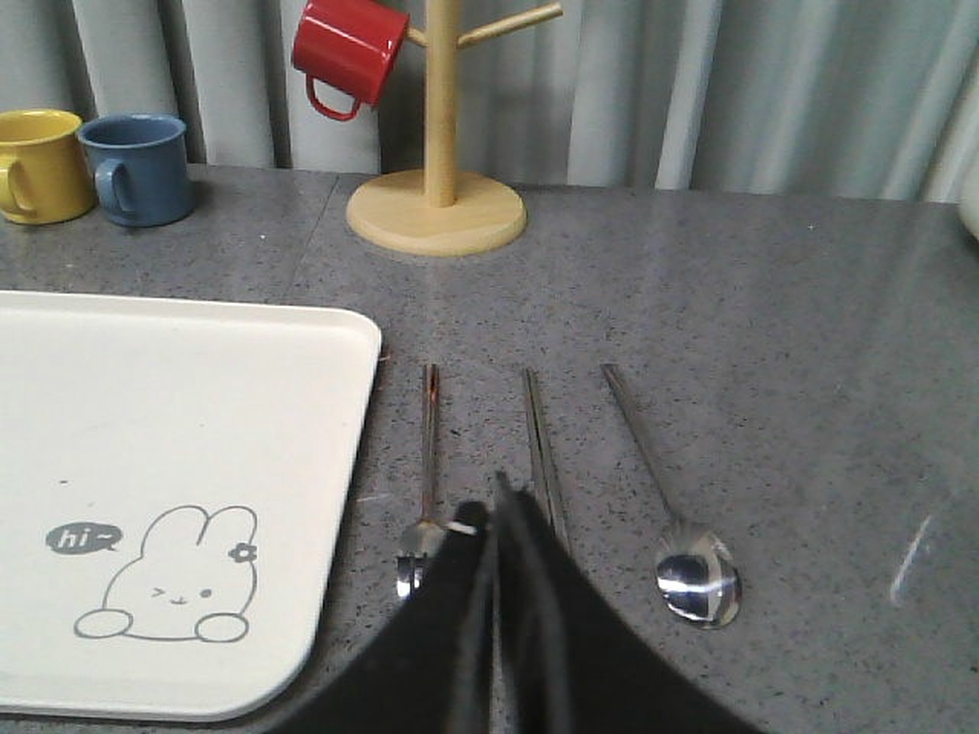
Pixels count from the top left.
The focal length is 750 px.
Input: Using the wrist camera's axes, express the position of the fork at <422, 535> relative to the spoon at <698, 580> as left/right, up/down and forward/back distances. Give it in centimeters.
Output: 12.2 cm to the left / 1.6 cm up / 1.2 cm forward.
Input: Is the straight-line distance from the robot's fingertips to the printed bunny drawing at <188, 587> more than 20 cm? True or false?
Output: True.
